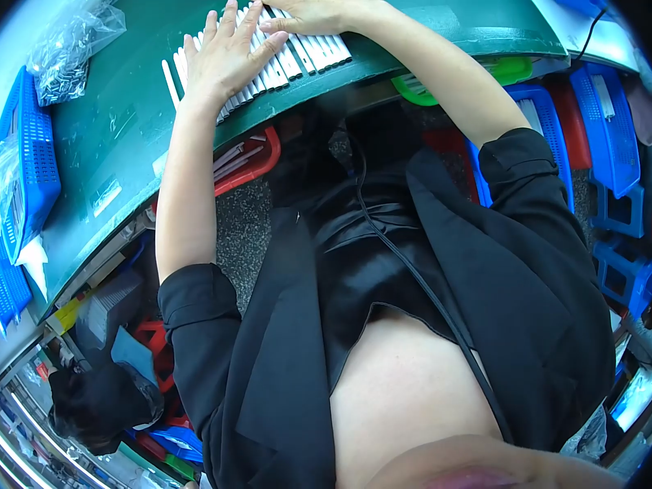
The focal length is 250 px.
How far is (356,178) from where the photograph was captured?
0.444 meters

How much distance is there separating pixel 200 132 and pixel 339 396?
0.899 ft

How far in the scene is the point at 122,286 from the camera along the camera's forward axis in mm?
1111

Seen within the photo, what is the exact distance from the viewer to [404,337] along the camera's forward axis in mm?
167

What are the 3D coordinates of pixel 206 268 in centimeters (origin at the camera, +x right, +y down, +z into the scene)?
(-13.3, 2.6, 25.8)

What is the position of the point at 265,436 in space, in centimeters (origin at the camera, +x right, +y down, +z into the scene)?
(-4.3, 14.0, 14.0)

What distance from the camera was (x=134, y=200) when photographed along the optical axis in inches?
12.19

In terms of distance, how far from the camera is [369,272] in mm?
227

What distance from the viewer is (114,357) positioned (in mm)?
1030

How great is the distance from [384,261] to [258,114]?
0.748ft

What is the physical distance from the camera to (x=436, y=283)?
0.192 meters

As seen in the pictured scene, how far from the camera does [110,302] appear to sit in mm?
1018

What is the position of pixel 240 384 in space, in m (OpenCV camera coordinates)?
(-0.070, 0.116, 0.176)

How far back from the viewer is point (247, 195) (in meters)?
1.114
